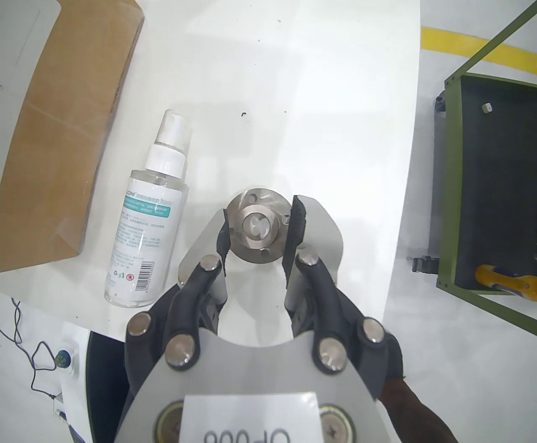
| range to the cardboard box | 13.1 cm |
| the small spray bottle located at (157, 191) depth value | 13.5 cm |
